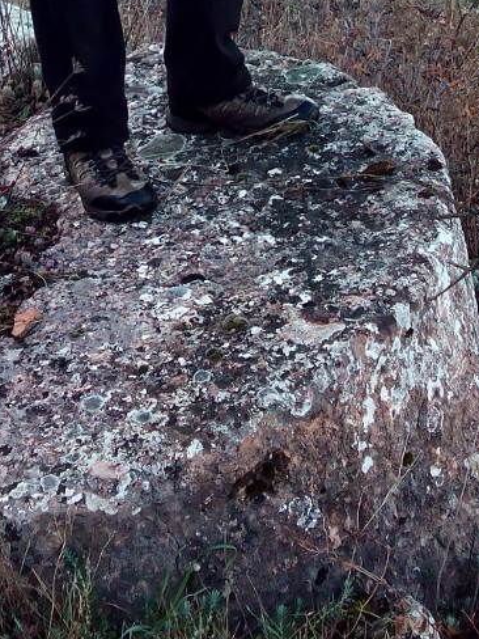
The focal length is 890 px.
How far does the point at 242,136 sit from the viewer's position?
3161 millimetres

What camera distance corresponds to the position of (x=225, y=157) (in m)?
3.08

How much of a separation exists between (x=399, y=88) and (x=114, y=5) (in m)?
1.75

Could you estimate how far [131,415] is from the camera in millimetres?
2147

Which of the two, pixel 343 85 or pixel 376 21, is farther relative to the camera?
pixel 376 21

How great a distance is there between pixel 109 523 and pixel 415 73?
2916 millimetres

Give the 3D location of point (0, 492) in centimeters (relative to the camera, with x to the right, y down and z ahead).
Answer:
(-54, 39, 202)

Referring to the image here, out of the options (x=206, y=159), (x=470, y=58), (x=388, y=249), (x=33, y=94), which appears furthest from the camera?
(x=470, y=58)

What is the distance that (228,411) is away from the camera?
2.11 m

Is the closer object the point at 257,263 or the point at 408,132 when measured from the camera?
the point at 257,263

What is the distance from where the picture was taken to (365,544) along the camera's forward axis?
2.14 metres

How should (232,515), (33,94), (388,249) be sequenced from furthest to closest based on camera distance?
(33,94), (388,249), (232,515)

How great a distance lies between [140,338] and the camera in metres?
2.37

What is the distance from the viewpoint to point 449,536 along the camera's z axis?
229 centimetres

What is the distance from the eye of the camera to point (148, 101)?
137 inches

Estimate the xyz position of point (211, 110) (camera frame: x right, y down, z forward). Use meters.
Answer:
(-0.10, -0.72, 3.15)

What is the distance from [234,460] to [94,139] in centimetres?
127

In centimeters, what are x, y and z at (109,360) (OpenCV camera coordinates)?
(-34, 11, 232)

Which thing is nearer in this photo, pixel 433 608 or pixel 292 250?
pixel 433 608

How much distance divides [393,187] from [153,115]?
1.05 m

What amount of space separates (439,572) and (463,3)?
4.19 metres

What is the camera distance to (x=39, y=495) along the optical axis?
2005 millimetres

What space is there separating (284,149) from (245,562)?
155 cm
